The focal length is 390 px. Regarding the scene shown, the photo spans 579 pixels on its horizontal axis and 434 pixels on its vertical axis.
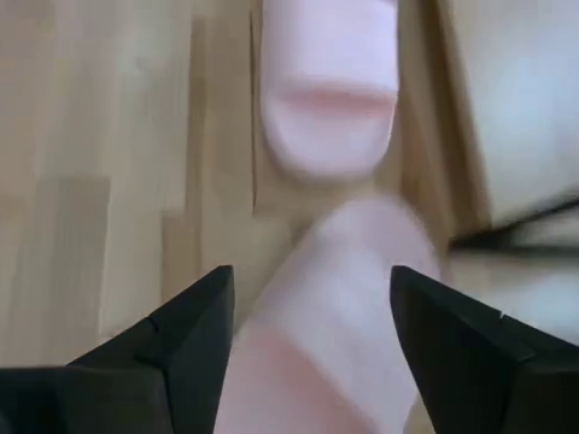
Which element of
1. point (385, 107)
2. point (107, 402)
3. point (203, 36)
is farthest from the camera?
point (203, 36)

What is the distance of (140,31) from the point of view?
0.887 ft

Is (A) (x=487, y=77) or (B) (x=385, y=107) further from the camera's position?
(A) (x=487, y=77)

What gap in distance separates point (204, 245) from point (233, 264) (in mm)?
21

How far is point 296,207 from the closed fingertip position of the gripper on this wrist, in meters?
0.157

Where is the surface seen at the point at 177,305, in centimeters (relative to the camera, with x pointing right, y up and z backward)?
(-2.2, -1.7, -7.7)

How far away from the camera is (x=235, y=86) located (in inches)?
10.99

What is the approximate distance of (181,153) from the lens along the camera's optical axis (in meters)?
0.253

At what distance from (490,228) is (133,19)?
0.957 ft

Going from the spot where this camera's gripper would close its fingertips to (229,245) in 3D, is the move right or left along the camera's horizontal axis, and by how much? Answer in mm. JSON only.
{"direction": "left", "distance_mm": 46}

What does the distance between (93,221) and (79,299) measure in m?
0.045

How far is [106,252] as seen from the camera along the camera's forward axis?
0.222 meters

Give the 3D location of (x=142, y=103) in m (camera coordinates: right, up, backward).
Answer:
(-0.096, 0.075, -0.255)

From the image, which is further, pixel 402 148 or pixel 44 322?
pixel 402 148

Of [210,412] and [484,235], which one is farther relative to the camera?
[484,235]

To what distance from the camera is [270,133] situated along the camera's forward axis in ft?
0.884

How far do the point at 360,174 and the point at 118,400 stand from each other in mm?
251

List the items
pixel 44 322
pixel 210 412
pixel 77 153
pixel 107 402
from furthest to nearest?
pixel 77 153, pixel 44 322, pixel 210 412, pixel 107 402

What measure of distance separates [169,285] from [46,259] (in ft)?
0.220

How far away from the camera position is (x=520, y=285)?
0.298 m

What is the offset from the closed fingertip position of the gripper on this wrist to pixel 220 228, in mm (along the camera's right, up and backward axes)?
(-53, 10, -136)

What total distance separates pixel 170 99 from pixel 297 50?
0.091 m

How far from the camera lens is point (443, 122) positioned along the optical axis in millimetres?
325

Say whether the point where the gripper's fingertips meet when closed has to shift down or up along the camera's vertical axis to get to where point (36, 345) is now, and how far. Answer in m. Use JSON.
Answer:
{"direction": "down", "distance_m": 0.048}

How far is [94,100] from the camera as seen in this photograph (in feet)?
0.808

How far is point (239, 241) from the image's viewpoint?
0.247m

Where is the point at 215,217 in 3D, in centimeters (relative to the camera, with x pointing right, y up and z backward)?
(-4.7, 0.0, -24.7)
